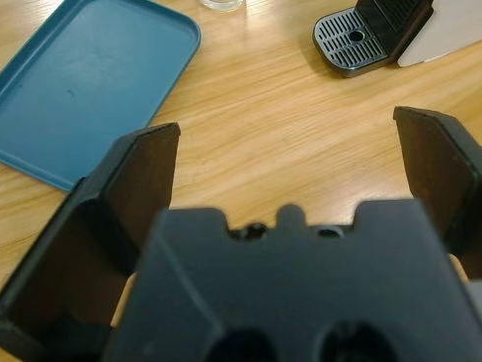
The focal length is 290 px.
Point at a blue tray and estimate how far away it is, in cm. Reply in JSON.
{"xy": [90, 79], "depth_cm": 33.1}
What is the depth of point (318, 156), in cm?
33.3
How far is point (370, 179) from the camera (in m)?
0.331
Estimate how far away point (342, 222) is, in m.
0.312
